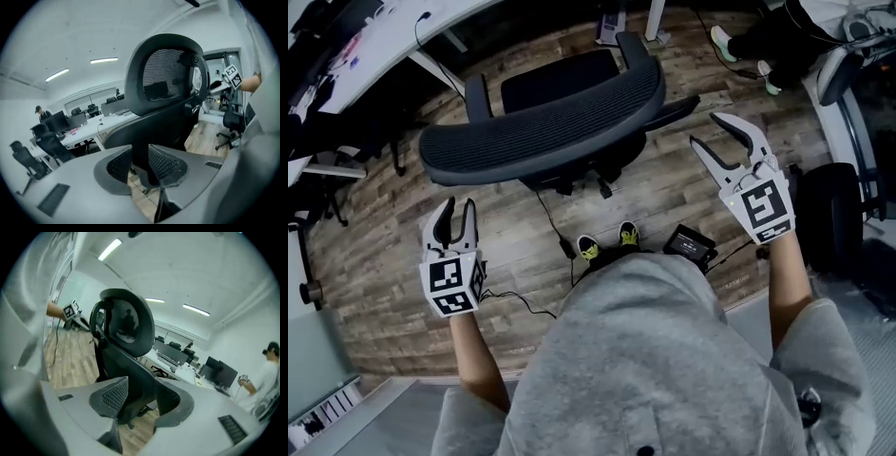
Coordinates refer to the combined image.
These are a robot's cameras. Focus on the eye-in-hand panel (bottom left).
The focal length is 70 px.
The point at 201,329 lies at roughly 2.888 m from the camera.
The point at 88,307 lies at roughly 2.478 m from the camera.
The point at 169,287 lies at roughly 2.375 m from the camera.
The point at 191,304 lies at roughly 2.616 m from the camera.
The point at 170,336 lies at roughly 4.344 m from the camera.
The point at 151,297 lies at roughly 3.860 m from the camera.
